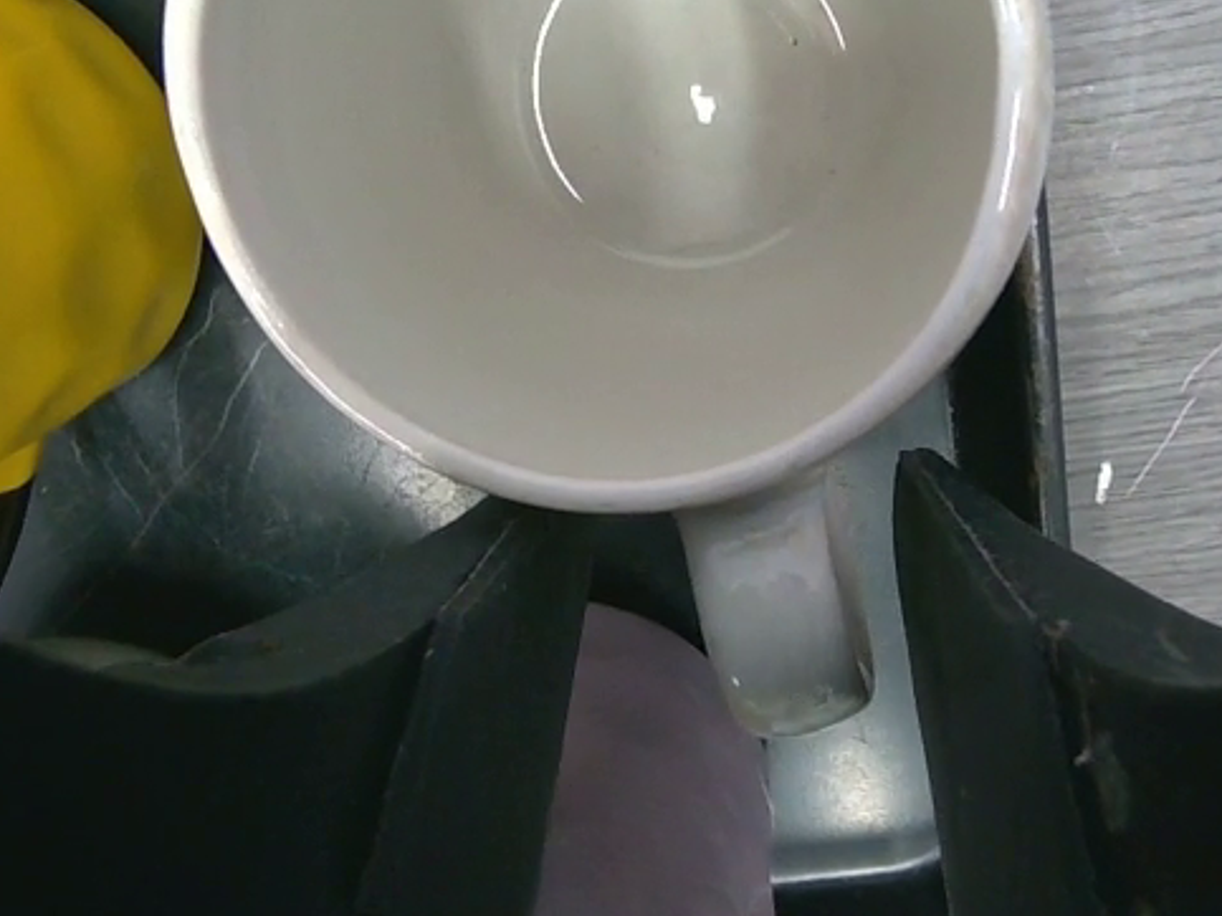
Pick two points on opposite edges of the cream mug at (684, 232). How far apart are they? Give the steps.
True size ≈ 8.3 cm
Endpoints: (208, 232), (1025, 232)
Apparent size = 1025 − 208 = 817 px
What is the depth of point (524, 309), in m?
0.14
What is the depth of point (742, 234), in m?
0.16
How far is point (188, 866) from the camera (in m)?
0.05
